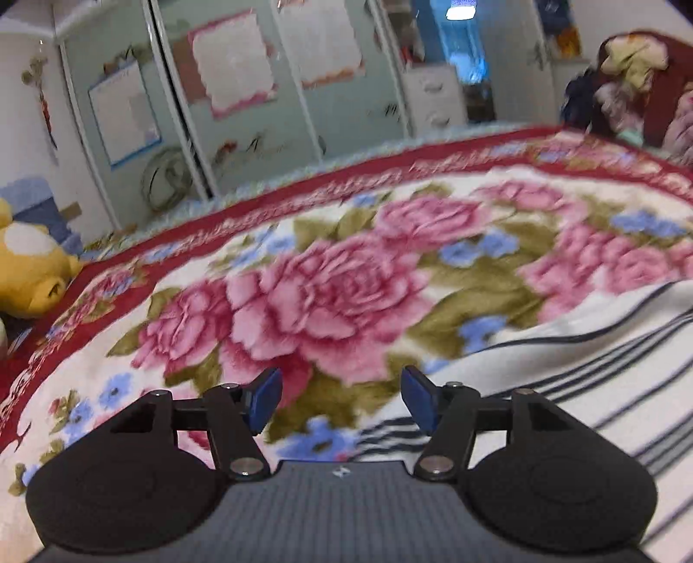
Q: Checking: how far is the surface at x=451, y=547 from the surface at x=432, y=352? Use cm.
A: 22.8 cm
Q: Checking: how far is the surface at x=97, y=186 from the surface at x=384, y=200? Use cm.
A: 215.2 cm
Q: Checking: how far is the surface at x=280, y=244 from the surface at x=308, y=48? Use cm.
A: 171.9 cm
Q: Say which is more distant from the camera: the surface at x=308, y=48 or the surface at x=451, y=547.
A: the surface at x=308, y=48
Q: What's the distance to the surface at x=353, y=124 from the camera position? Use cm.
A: 182.8 cm
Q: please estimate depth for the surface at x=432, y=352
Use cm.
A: 25.7 cm
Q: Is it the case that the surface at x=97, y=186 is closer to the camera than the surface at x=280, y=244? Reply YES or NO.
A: NO
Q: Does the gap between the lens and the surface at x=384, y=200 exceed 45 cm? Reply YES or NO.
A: YES
